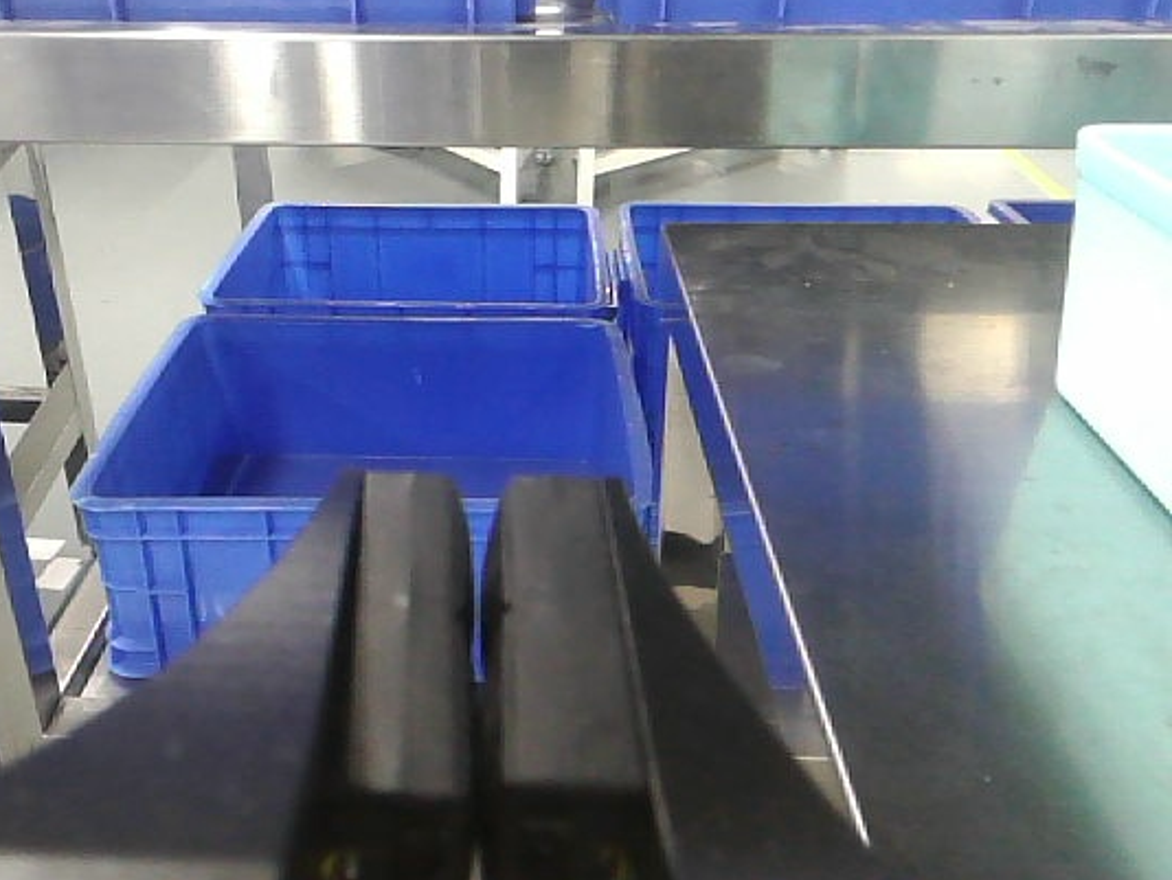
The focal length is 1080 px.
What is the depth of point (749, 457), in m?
0.387
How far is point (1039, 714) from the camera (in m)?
0.273
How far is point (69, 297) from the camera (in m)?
1.385
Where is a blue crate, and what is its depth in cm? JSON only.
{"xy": [253, 411], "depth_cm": 109.9}
